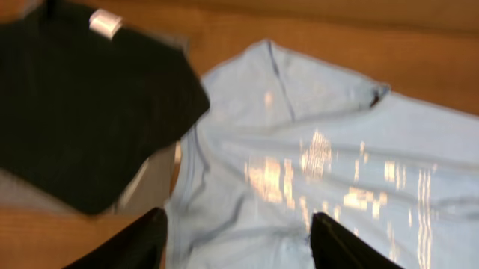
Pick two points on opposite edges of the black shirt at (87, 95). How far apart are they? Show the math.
Real span ≈ 19.4 cm
Edge pixels: (37, 186), (124, 29)
Span in pixels = √((124 - 37)² + (186 - 29)²) = 179 px
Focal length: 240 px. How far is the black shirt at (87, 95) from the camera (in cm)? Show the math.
Depth = focal length · real span / span in pixels = 240 · 19.4 / 179 = 26.0 cm
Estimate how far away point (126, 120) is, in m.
0.259
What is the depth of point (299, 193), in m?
0.402
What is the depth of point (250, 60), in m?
0.433
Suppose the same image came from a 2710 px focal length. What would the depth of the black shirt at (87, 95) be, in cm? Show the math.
Depth = focal length · real span / span in pixels = 2710 · 19.4 / 179 = 293.7 cm
